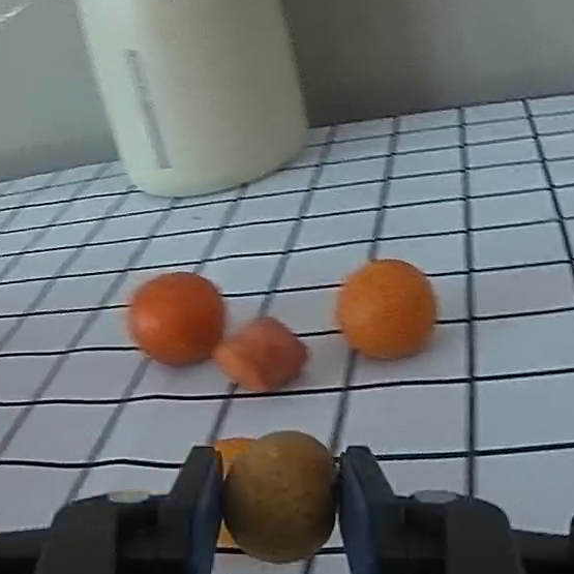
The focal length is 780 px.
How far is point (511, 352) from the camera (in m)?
0.28
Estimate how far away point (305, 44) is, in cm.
57.2
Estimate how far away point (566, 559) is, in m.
0.08
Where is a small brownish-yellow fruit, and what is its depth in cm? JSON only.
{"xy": [278, 487], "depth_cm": 12.6}
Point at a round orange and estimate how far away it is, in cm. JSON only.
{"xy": [388, 301], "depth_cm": 28.5}
